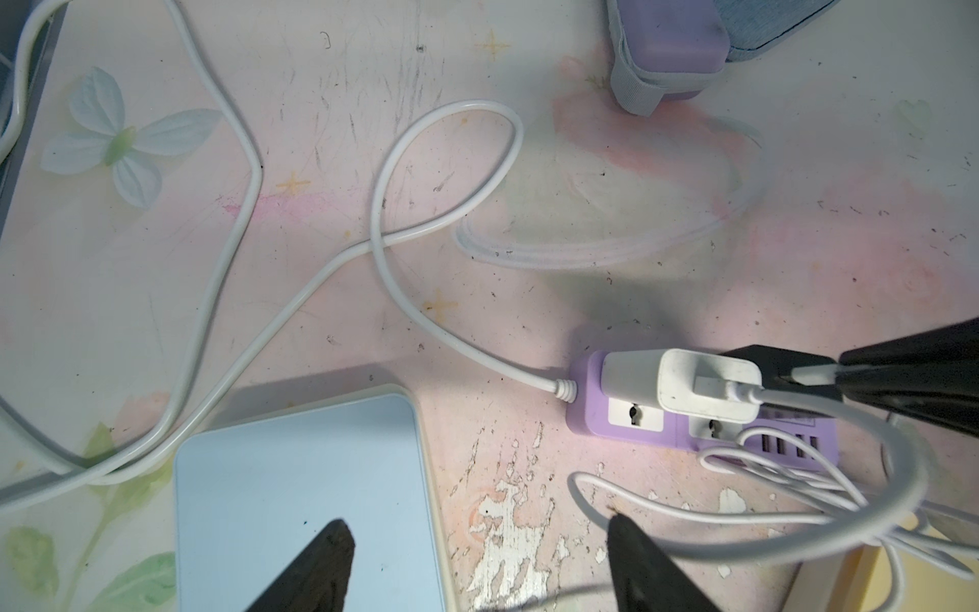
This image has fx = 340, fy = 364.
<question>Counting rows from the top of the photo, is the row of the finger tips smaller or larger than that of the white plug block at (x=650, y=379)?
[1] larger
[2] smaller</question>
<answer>[1] larger</answer>
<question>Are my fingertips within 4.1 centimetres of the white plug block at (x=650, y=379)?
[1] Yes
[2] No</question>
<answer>[2] No</answer>
